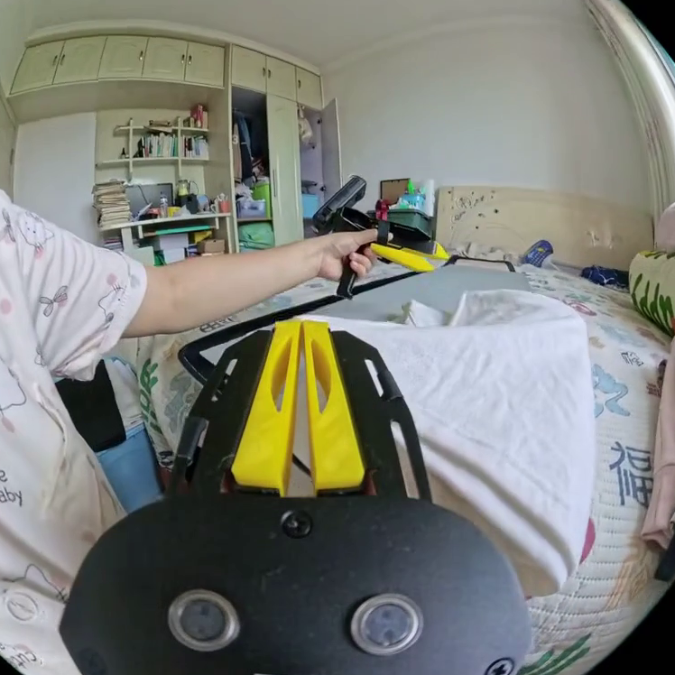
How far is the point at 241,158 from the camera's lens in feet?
6.281

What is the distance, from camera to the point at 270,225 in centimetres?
230.9

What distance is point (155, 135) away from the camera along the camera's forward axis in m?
1.492

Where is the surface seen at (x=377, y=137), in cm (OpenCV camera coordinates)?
(46.2, -195.1, 206.9)

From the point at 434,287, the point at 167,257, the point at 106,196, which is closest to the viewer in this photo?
the point at 434,287

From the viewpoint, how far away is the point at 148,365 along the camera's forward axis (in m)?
0.417

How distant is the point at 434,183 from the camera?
1935 millimetres

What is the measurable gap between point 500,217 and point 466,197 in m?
0.327

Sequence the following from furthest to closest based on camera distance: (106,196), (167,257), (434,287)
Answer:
1. (167,257)
2. (106,196)
3. (434,287)

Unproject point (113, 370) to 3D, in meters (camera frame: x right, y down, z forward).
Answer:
(-0.662, 0.107, 0.572)

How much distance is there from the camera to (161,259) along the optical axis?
1.823 m

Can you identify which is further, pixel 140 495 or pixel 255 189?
pixel 255 189

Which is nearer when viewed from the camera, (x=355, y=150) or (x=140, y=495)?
(x=140, y=495)

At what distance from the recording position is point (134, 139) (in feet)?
4.593

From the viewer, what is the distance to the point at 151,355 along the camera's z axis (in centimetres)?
41.9

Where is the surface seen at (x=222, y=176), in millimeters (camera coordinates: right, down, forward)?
(-1008, -1468, 1888)

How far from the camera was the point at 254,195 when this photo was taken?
7.225 feet

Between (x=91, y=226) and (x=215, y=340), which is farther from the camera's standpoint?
(x=91, y=226)

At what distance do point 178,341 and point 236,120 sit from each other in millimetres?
2570

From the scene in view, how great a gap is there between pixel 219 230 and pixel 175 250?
1.465ft

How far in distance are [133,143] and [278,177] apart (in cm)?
147.5

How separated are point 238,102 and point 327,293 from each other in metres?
2.590

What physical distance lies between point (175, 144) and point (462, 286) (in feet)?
8.706
